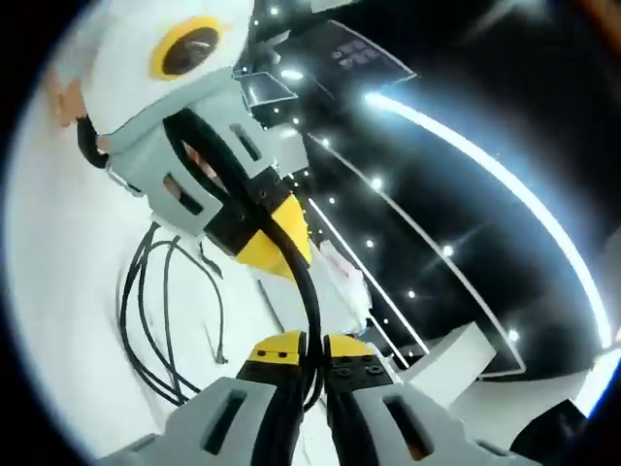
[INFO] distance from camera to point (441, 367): 6 feet
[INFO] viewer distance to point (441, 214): 8 feet
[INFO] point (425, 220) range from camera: 9 feet
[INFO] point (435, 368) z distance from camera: 6 feet
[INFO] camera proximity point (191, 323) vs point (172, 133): point (172, 133)
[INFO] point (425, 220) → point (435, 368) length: 7 feet
